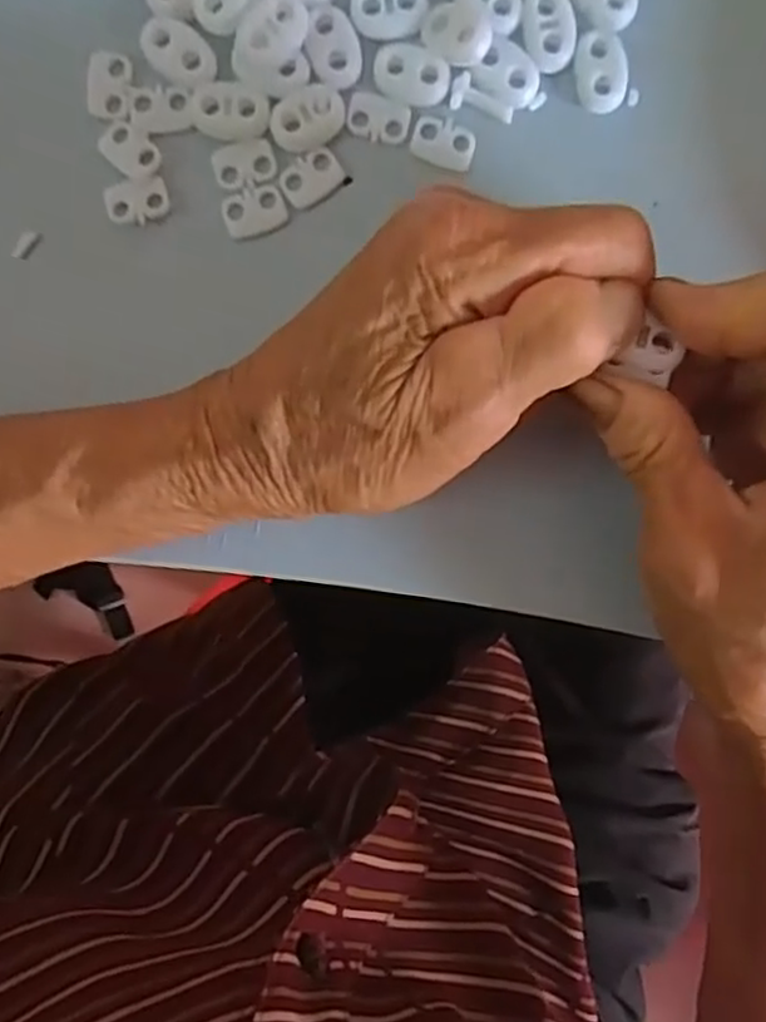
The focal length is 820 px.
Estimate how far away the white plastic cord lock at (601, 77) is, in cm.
23.9
